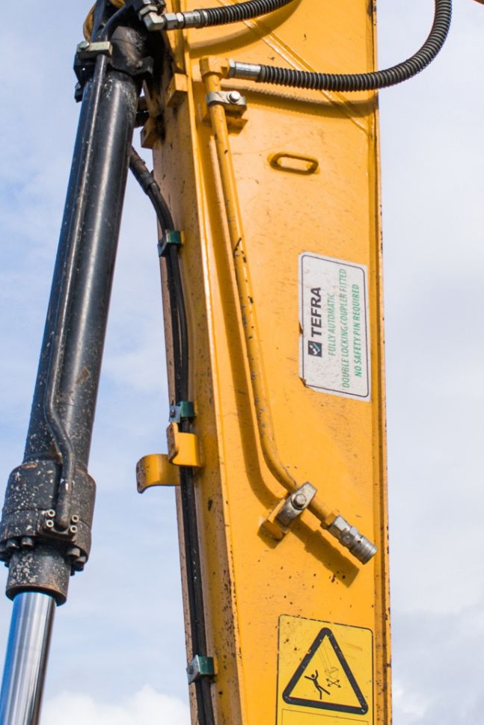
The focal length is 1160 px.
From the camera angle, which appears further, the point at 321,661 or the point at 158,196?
the point at 158,196

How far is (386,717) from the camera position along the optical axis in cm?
271

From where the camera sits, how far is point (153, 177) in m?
3.21

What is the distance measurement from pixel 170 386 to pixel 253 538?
50cm

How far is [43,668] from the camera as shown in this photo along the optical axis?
238 centimetres

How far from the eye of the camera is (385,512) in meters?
2.91

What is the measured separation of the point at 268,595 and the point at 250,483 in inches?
10.0

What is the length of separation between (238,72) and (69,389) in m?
1.02

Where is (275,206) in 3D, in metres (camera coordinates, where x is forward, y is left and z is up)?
(3.04, -0.09, 0.41)

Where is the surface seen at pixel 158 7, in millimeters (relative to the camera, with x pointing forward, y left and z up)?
(3070, 229, 968)

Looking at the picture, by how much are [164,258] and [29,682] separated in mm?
1174

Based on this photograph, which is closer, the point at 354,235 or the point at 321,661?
the point at 321,661

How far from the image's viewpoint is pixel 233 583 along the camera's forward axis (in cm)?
260

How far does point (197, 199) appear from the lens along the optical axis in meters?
2.98

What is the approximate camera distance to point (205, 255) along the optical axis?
9.54 ft

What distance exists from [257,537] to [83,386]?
1.72 feet

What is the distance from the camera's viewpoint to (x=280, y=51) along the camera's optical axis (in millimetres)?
3259

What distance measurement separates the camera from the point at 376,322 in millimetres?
3104

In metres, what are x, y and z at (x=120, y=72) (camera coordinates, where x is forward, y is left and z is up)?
(3.09, 0.33, 0.79)

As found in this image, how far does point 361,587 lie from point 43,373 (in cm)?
89

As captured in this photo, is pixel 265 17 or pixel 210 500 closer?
pixel 210 500
